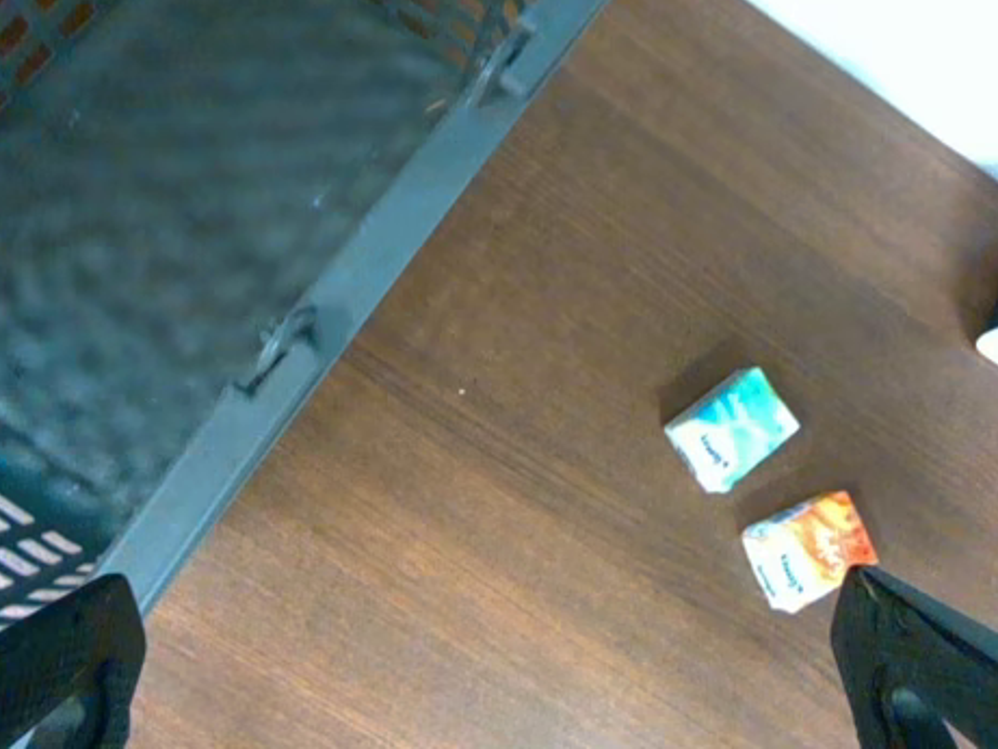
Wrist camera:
[INFO] approach-axis distance from fingertips to the green packet: 12.8 inches
[INFO] measured fingertip distance to the basket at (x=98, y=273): 15.8 inches
[INFO] end effector lateral offset to the green packet: Right by 6.3 inches
